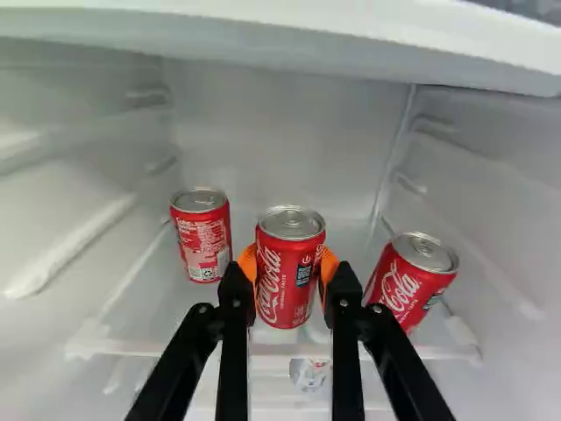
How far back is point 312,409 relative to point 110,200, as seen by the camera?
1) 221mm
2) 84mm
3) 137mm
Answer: 2
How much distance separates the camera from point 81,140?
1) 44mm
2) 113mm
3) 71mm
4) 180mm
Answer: 4
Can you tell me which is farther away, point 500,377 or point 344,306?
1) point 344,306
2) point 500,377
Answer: 2
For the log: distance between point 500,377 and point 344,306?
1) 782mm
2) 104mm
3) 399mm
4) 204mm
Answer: 4
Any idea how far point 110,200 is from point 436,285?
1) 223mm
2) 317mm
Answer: 2
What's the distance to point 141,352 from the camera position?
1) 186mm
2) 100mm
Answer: 1
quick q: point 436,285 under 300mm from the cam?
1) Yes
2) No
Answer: 1
